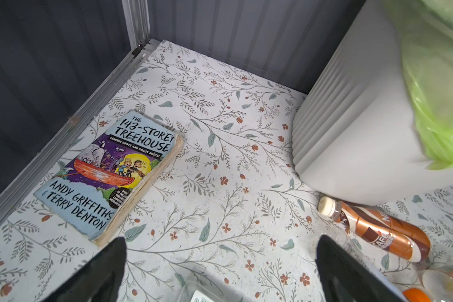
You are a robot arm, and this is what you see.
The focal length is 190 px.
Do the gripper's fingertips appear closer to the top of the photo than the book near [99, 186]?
No.
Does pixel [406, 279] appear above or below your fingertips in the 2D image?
Below.
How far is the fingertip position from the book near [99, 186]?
~27.6 centimeters.
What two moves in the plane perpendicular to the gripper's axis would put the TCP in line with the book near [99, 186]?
18.4 centimeters to the left and 10.9 centimeters down.
